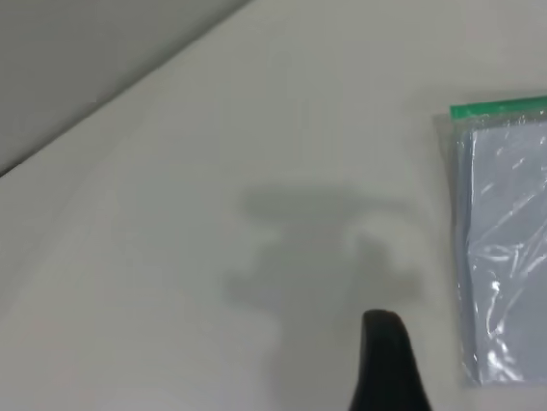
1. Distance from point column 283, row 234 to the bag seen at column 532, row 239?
209 millimetres.
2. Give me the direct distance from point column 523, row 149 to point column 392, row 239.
130 millimetres.
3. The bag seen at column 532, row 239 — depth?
490 millimetres.
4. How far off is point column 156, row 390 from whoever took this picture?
525 millimetres.
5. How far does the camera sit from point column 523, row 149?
489 millimetres.
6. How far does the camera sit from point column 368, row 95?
518 millimetres.
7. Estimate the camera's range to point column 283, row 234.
519 millimetres.
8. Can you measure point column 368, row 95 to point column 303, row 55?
68 millimetres.
